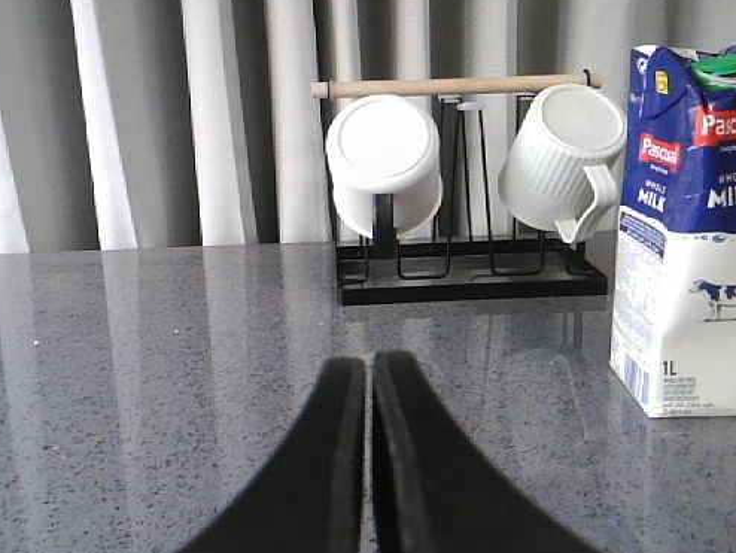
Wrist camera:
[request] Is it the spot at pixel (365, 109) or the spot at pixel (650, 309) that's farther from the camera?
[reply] The spot at pixel (365, 109).
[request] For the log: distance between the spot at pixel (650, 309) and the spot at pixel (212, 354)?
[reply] 29.1 centimetres.
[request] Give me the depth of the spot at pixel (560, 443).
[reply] 39.3 centimetres.
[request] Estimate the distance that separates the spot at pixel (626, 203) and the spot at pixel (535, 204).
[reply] 14.7 centimetres.
